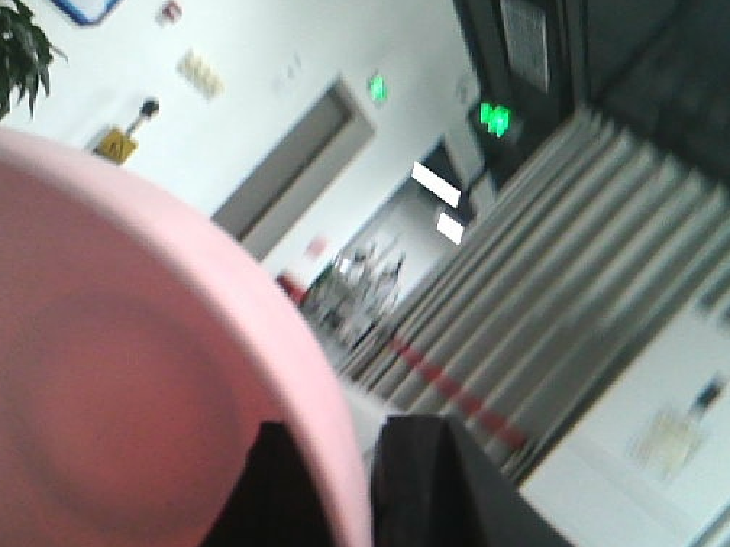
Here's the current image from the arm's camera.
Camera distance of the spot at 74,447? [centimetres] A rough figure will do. 15
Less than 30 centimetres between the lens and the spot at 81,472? Yes
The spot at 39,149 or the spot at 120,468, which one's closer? spot at 39,149
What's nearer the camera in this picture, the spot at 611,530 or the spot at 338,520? spot at 338,520
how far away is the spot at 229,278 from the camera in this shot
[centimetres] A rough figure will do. 10
